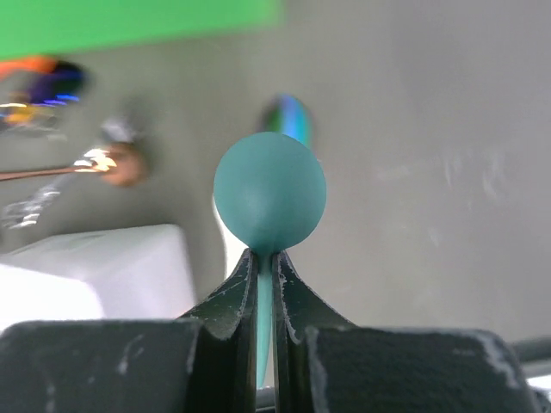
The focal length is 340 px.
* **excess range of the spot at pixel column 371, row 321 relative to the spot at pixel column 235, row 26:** 13 cm.
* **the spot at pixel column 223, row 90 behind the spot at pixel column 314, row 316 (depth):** 20 cm.
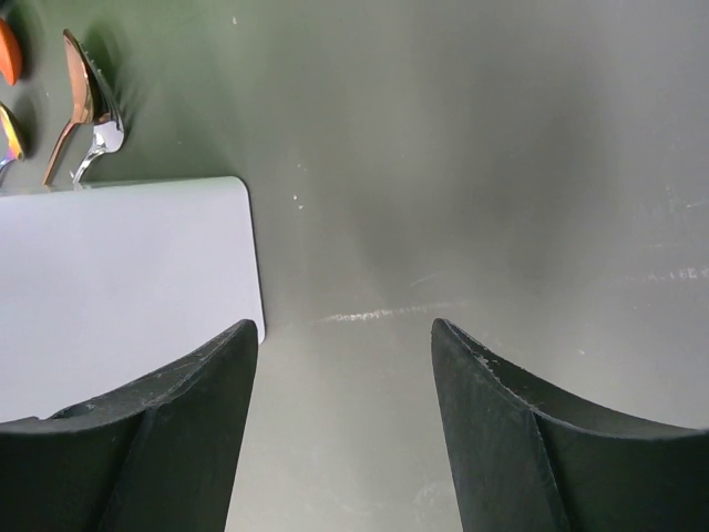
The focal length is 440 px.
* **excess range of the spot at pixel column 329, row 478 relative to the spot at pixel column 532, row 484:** 18 cm.
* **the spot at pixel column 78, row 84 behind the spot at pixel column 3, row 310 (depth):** 12 cm.
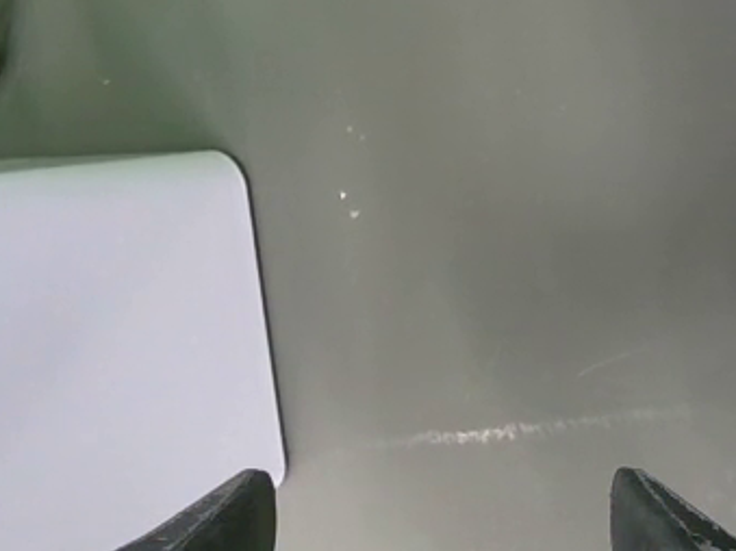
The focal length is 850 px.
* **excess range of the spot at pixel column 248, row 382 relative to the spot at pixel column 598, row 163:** 5 cm.
